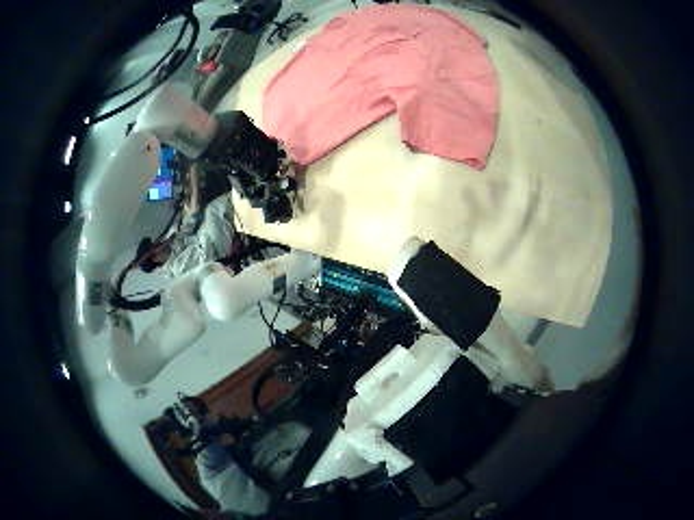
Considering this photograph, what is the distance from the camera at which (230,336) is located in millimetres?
1446

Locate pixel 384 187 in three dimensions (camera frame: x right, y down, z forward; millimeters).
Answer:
(83, -132, 295)

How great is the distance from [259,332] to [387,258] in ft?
6.05

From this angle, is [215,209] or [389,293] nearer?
[389,293]

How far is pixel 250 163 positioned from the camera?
0.25 meters

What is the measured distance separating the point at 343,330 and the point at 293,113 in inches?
22.16

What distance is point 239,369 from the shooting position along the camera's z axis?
112.5 centimetres

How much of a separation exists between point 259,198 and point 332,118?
247 mm

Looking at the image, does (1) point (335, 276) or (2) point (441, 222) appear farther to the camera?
(1) point (335, 276)

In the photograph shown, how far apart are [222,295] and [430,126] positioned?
1.658 feet

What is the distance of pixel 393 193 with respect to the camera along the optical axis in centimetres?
28.9

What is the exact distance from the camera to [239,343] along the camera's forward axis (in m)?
1.40

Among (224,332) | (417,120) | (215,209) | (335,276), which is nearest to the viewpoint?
(417,120)

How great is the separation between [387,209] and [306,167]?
23.5cm

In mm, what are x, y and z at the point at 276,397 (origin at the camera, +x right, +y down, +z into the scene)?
(-554, 1203, 1034)

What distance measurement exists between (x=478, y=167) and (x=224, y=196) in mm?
1580

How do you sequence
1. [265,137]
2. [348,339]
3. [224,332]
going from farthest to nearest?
[224,332]
[348,339]
[265,137]

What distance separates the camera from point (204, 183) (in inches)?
64.26

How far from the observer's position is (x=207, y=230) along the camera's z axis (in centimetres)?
112.9

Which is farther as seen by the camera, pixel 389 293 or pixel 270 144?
pixel 389 293

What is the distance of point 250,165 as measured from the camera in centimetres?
25.4

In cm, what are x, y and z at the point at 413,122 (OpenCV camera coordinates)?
(12.2, -23.0, 21.6)

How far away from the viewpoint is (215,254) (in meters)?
1.22
